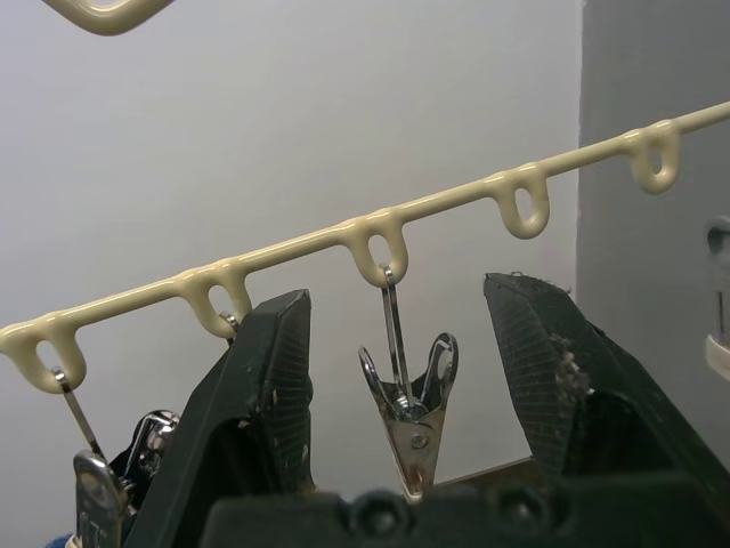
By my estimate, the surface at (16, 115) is 65 centimeters from the camera.
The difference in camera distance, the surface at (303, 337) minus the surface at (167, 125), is -61 centimeters.
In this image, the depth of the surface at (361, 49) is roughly 72 centimeters.
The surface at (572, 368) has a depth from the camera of 7 centimeters.
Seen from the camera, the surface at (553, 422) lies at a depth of 7 centimeters.
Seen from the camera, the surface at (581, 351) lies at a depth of 7 centimeters.
